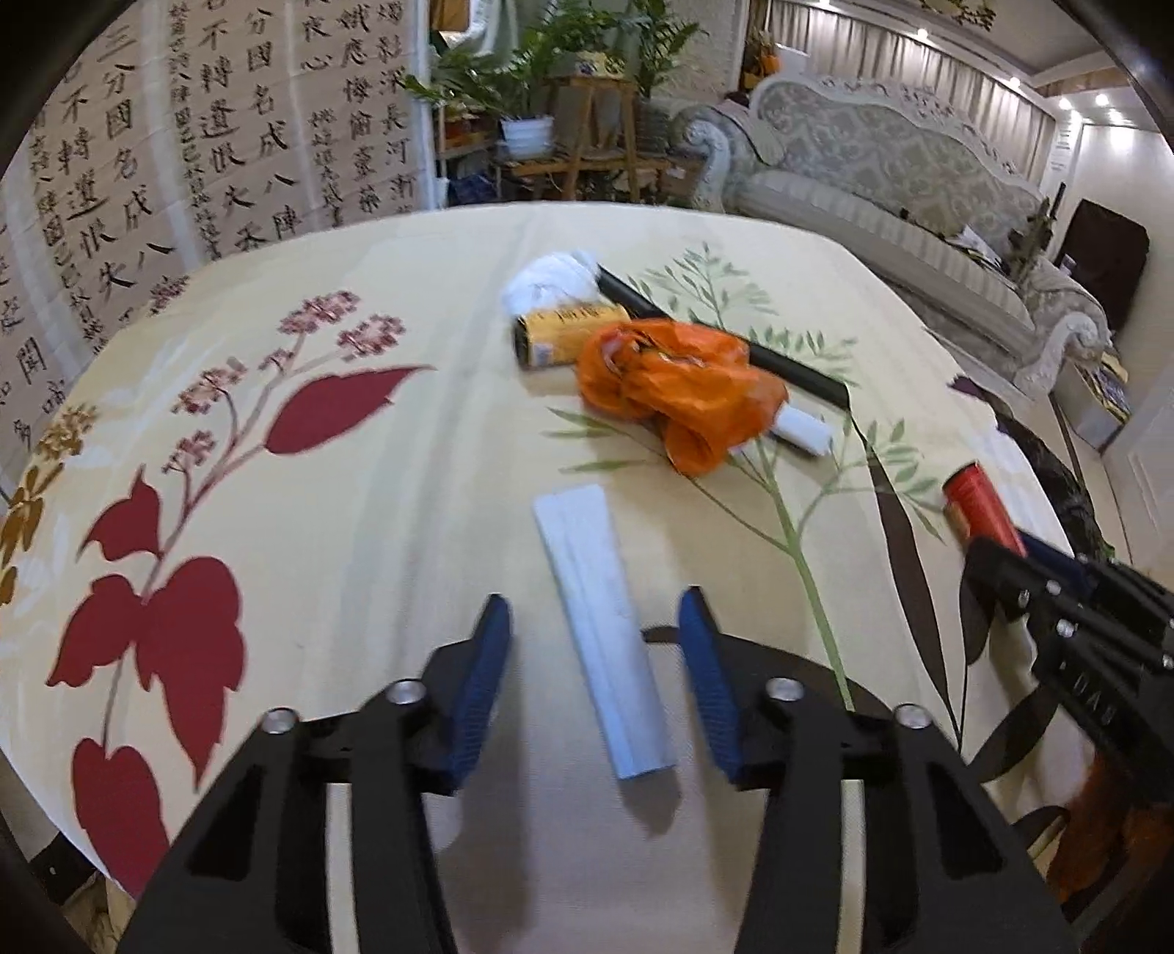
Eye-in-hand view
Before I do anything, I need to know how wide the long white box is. 0.7 inches
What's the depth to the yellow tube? 7.2 inches
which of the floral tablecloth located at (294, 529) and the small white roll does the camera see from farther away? The small white roll
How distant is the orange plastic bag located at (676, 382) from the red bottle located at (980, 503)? 5.6 inches
